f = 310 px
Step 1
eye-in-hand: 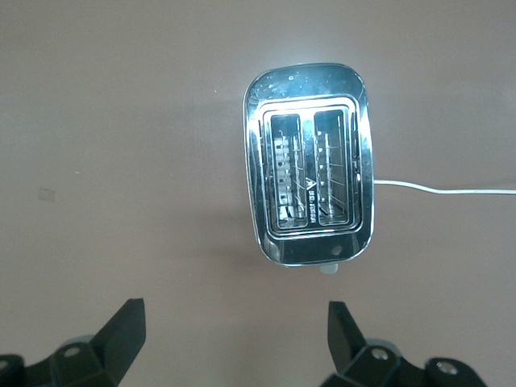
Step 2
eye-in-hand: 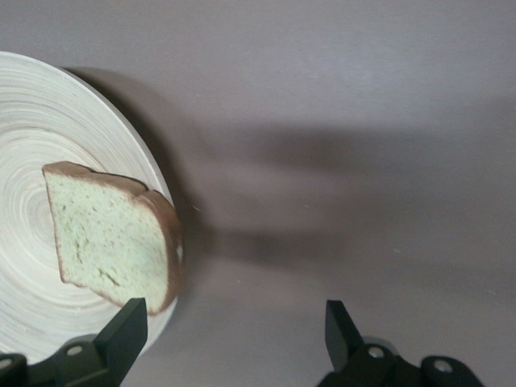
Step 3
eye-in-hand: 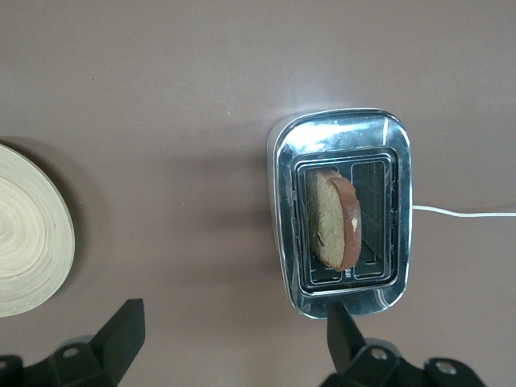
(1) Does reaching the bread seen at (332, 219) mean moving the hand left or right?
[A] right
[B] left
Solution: A
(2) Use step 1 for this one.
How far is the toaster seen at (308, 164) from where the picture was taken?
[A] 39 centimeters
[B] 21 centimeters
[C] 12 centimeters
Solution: A
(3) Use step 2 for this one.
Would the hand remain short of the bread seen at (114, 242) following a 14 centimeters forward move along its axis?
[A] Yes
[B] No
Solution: B
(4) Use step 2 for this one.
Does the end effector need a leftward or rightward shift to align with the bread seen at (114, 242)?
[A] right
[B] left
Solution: B
